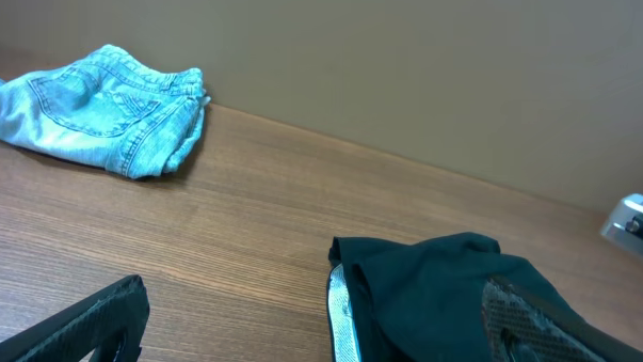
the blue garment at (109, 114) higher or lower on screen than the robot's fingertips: Higher.
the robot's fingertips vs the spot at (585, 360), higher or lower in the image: Higher.
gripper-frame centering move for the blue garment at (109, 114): 255 millimetres left; 51 millimetres down.
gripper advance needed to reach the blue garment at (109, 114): 335 millimetres.
